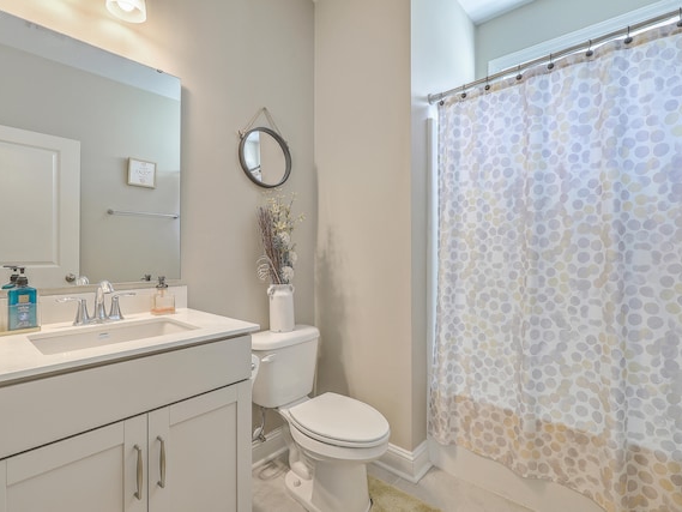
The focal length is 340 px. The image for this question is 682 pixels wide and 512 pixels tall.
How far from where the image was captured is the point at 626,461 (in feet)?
4.39

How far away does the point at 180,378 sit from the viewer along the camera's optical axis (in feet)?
3.37

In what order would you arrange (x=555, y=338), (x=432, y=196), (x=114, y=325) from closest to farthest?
(x=114, y=325) < (x=555, y=338) < (x=432, y=196)

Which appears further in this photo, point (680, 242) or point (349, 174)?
point (349, 174)

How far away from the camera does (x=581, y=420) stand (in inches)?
56.8

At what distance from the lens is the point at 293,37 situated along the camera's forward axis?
2.05m

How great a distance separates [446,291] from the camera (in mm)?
1790

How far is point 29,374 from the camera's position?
29.9 inches

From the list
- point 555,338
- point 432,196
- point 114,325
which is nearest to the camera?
point 114,325

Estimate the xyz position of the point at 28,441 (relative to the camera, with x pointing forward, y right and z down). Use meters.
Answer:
(0.77, -0.72, 0.43)

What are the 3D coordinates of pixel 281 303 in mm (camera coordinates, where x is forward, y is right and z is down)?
(1781, -315, 249)

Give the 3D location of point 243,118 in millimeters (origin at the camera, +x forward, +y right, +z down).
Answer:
(1783, -510, -721)

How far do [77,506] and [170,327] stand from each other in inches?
23.4

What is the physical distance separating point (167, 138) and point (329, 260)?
108cm

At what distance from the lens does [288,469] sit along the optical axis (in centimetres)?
182

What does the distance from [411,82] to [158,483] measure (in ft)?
6.35

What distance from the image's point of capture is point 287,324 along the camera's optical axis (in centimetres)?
179

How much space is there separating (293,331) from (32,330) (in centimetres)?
104

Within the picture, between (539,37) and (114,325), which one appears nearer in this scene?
(114,325)

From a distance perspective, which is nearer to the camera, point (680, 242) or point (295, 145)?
point (680, 242)

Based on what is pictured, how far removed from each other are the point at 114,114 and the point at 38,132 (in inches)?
10.5

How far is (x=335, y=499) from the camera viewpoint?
1438mm

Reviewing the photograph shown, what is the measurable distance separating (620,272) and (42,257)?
2.13 metres
